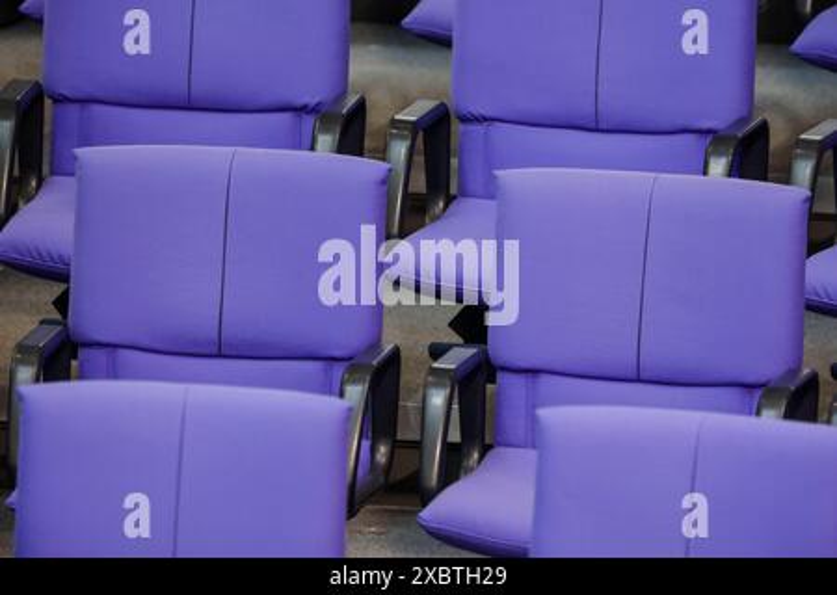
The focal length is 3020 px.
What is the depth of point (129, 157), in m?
4.94
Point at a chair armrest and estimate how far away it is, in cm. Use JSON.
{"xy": [374, 411], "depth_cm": 492.4}
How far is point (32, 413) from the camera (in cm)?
421.6
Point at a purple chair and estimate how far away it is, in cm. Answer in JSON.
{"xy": [618, 326], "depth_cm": 486.3}
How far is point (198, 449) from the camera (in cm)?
418.2
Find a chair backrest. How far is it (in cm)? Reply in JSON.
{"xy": [181, 473], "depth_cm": 419.0}
